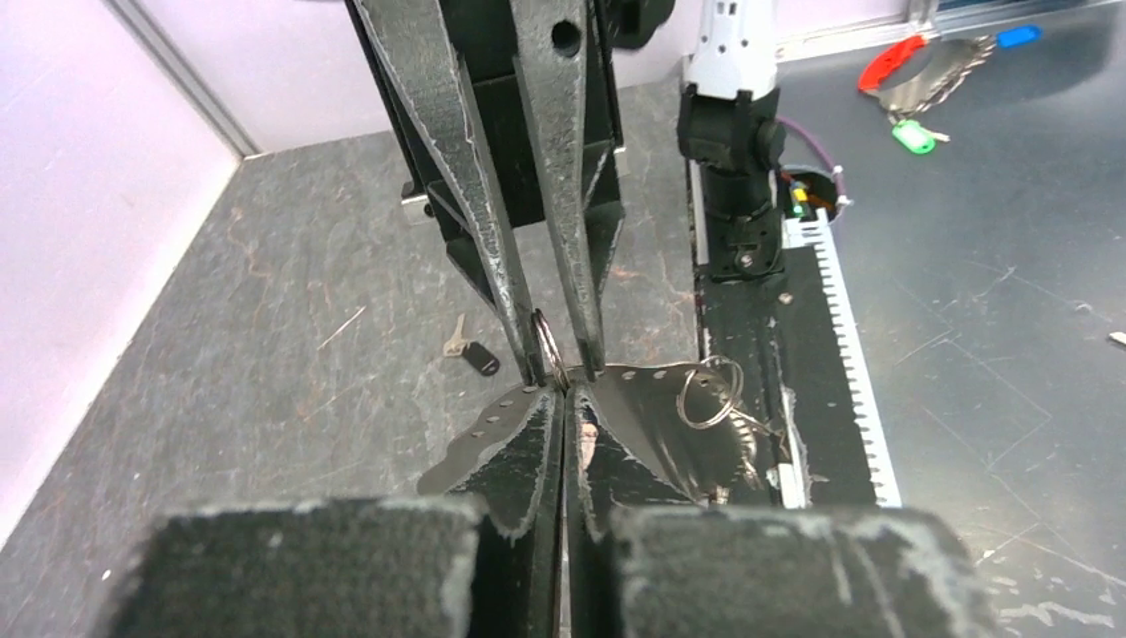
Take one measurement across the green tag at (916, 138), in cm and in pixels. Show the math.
Actual size ≈ 4.7 cm
Endpoints: (897, 122), (931, 150)
Apparent size = sqrt((931 - 897)^2 + (150 - 122)^2) = 44 px
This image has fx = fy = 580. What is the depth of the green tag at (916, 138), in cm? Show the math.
Distance = focal length * actual size / apparent size = 580 * 4.7 / 44 = 62.0 cm
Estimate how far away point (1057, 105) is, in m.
0.58
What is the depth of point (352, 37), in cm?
79.8
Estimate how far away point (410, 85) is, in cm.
13.9
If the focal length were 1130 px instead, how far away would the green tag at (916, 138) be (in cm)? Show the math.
Distance = focal length * actual size / apparent size = 1130 * 4.7 / 44 = 120.7 cm
